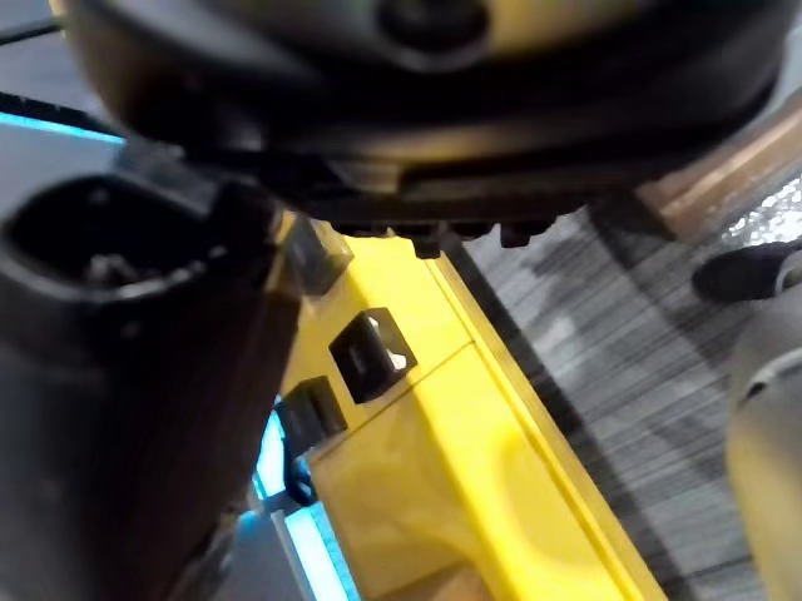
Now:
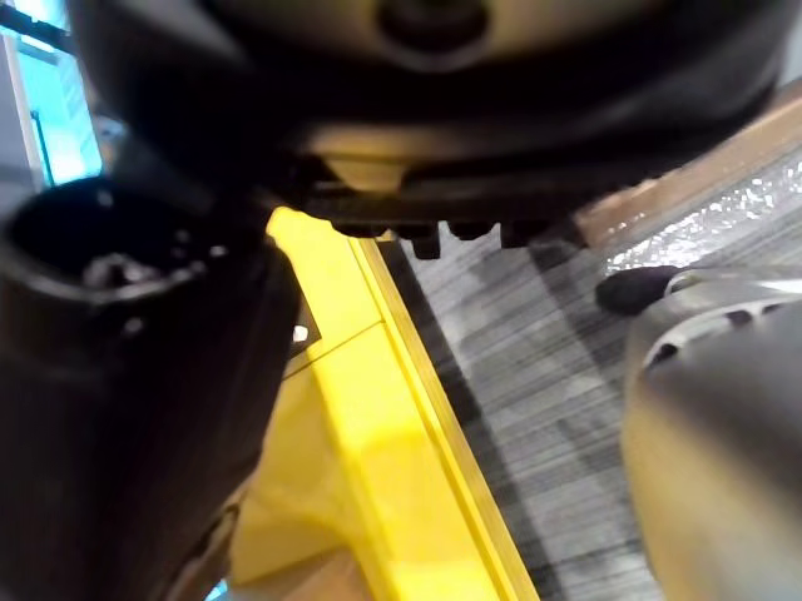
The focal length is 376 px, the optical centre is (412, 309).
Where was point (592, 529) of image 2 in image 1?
[725, 535]
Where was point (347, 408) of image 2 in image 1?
[449, 428]
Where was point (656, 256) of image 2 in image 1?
[756, 233]
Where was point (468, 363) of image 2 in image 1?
[560, 372]
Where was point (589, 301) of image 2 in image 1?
[686, 292]
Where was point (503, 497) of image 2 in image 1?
[619, 508]
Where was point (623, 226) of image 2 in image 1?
[713, 208]
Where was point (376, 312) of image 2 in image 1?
[465, 333]
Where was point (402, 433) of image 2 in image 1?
[507, 448]
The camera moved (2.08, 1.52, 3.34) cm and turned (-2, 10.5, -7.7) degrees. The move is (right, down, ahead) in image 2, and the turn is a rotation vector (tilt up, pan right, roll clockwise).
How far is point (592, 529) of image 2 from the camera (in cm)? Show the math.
In image 1: (725, 535)
Lens distortion: small
Corrected for the turn = (725, 535) rotated by (2, -10.5, 7.7) degrees = (592, 524)
Shift in y = 524 - 529 = -5 px, too small to triangulate
Depth by eye: about 60.4 cm
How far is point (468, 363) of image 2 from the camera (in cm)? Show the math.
In image 1: (560, 372)
Lens distortion: small
Corrected for the turn = (560, 372) rotated by (2, -10.5, 7.7) degrees = (476, 369)
Shift in x = 476 - 468 = 8 px, too small to triangulate
Depth by eye: about 68.2 cm
